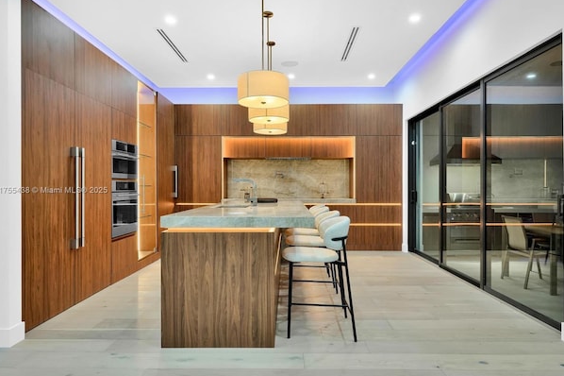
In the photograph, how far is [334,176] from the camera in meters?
7.33

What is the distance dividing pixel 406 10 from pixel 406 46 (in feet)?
3.39

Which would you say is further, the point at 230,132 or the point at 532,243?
the point at 230,132

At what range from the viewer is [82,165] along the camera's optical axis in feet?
11.6

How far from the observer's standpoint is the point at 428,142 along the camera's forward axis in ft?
18.8

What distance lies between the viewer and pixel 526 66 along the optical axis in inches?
130

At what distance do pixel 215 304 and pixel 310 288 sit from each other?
5.66 ft

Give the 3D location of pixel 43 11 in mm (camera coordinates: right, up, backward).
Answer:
(-2061, 1523, -3132)

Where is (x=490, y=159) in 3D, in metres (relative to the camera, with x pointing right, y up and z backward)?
(2.28, 0.31, -3.83)

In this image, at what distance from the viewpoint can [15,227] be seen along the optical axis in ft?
8.98

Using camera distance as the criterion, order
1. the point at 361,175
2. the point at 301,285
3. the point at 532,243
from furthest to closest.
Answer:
the point at 361,175
the point at 301,285
the point at 532,243

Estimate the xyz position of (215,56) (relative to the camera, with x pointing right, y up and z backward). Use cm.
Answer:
(-101, 199, -543)

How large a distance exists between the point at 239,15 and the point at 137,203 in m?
2.82

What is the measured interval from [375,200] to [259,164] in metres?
2.44

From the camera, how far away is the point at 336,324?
9.82 feet

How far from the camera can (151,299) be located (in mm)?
3720

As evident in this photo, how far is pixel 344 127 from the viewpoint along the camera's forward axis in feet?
21.8

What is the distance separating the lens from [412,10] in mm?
4028

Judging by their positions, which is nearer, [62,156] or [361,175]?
[62,156]

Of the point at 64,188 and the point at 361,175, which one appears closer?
the point at 64,188

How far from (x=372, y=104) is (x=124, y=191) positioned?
452 cm

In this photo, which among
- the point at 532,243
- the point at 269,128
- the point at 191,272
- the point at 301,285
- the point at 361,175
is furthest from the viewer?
the point at 361,175

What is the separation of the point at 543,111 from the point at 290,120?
420 cm
